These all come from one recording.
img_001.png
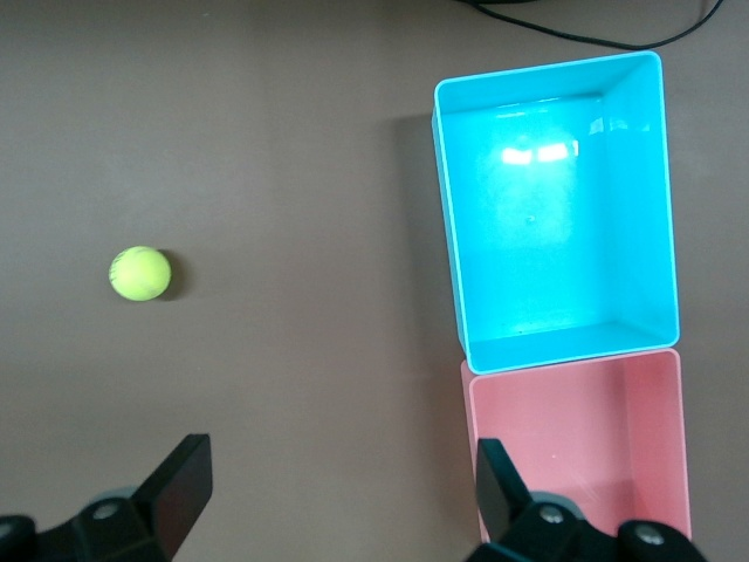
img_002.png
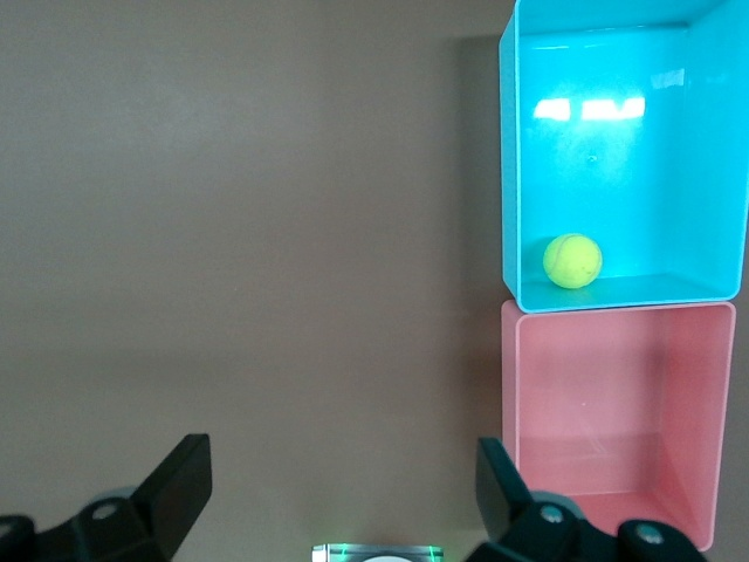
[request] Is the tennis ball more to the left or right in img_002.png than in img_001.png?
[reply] right
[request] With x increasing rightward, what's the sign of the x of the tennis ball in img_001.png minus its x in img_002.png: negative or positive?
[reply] negative
